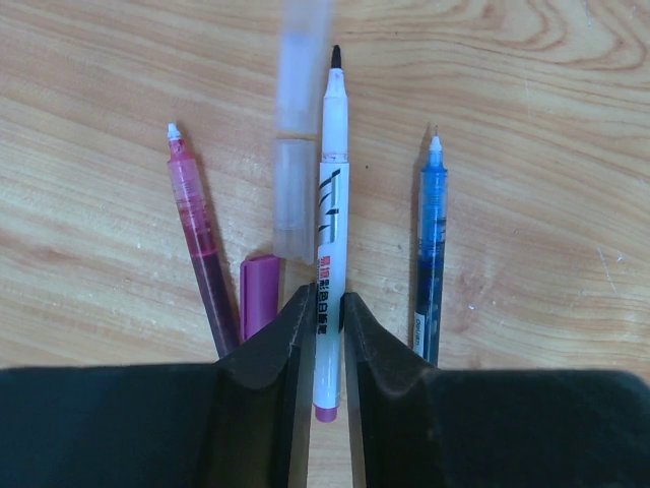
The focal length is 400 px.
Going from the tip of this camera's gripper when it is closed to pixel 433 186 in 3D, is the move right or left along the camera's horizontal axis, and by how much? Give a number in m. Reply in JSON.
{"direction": "right", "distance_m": 0.035}

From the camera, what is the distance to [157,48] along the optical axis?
0.129 meters

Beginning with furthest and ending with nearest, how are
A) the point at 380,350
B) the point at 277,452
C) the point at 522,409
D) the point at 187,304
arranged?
1. the point at 187,304
2. the point at 380,350
3. the point at 277,452
4. the point at 522,409

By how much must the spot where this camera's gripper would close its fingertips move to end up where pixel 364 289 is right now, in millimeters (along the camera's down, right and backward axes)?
(-3, 13, -2)

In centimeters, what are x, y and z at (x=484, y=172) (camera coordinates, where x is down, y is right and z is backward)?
(-2.7, 5.5, -14.2)

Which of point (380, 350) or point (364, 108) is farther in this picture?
point (364, 108)

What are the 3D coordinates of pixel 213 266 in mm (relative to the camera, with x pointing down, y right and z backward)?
(7, -41, -139)

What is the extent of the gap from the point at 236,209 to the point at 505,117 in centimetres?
10.0

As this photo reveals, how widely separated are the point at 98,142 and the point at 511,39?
14.5 cm

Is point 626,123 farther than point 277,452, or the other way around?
point 626,123

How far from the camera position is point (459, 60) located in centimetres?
13.2

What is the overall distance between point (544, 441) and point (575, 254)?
0.467 feet

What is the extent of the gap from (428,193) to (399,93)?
0.116 feet

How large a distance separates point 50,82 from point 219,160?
60mm

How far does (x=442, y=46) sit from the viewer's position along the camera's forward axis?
0.131m

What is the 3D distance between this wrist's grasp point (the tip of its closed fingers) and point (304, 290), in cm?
1.4

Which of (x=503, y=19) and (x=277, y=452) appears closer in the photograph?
(x=277, y=452)

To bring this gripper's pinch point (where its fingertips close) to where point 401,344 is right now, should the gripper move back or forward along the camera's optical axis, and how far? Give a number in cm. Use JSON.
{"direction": "back", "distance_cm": 5.6}

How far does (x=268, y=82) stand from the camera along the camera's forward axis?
132 mm

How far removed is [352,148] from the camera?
0.454ft

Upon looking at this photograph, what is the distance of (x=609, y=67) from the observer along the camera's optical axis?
134 mm

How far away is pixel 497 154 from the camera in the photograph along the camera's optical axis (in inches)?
5.51

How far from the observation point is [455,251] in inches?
5.85

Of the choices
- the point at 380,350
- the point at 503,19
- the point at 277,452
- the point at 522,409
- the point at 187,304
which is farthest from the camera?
the point at 187,304

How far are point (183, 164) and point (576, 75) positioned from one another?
13.6 cm

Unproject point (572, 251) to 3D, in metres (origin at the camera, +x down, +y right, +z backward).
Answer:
(0.001, 0.092, -0.150)

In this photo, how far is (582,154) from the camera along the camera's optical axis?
0.462ft
